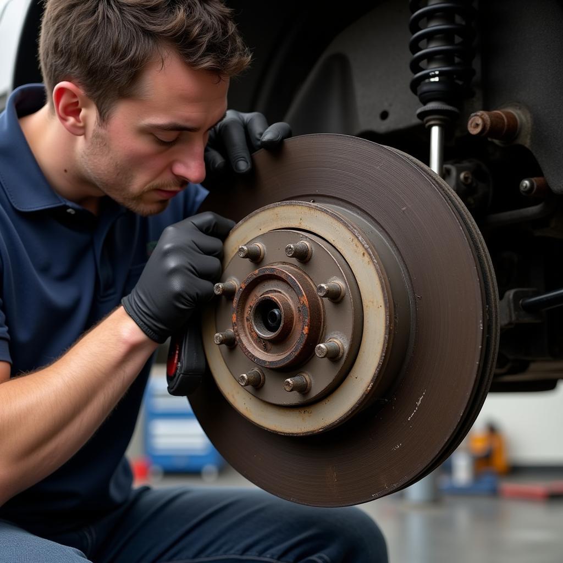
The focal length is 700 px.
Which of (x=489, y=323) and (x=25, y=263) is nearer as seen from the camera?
(x=489, y=323)

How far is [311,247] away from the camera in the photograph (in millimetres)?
871

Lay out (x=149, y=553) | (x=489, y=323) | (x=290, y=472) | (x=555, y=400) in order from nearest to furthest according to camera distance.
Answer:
(x=489, y=323), (x=290, y=472), (x=149, y=553), (x=555, y=400)

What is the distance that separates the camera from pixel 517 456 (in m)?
5.09

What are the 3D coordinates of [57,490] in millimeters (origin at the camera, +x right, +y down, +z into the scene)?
(-352, 328, 1105)

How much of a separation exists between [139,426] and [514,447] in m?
2.98

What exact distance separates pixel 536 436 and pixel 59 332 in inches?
182

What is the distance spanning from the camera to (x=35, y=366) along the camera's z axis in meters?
1.09

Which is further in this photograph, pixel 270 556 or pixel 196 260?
pixel 270 556

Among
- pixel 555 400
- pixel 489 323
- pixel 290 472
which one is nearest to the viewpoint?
pixel 489 323

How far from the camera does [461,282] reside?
2.66 ft

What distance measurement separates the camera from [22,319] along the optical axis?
3.50ft

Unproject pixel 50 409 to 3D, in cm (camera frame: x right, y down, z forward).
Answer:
(-30, 16, 91)

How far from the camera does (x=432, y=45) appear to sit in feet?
3.23

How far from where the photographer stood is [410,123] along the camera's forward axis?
3.71 feet

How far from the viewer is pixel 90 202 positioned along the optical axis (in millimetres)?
1190

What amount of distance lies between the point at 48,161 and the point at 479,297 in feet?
2.41

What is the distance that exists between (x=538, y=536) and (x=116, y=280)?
216 centimetres

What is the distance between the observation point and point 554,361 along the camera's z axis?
4.12 feet

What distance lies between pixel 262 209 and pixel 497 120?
34 cm

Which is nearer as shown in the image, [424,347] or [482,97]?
[424,347]

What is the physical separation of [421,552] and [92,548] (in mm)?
1545

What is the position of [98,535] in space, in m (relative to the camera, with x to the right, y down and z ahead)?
(-0.30, 0.42, 1.17)
